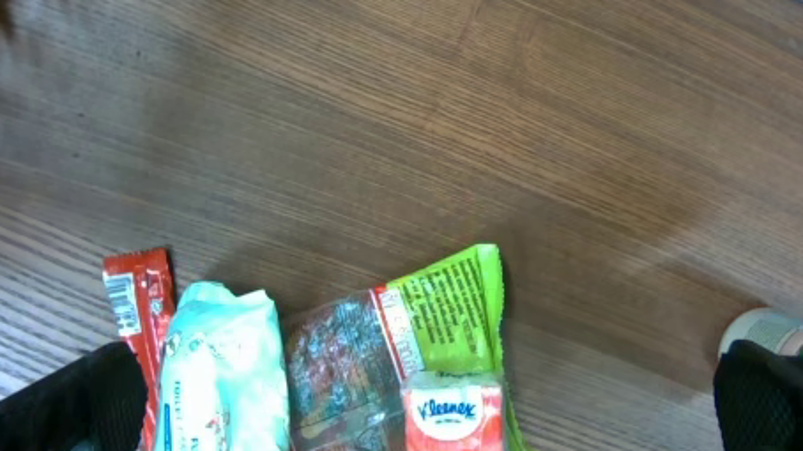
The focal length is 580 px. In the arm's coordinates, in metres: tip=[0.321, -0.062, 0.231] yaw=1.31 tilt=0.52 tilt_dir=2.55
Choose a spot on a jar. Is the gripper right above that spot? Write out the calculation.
Jar: at (786, 338)
Going straight down, the gripper lands at: (356, 240)
Gap right in the image ≈ 0.255 m
Gap up in the image ≈ -0.058 m
Image right, in the arm's axes = (cos(yaw), sin(yaw)) = (cos(1.31), sin(1.31)) = (0.258, 0.966)
Image up, in the arm's axes = (-sin(yaw), cos(yaw)) = (-0.966, 0.258)
Move = gap right × image right + gap up × image up = 0.255 × (0.258, 0.966) + (-0.058) × (-0.966, 0.258) = (0.122, 0.231) m
Goal = tip + move = (0.321, -0.062) + (0.122, 0.231) = (0.443, 0.169) m
Distance to move = √(0.122² + 0.231²) = 0.261 m
Lined up (within 0.02 m)? 0.261 ≥ 0.02, so no
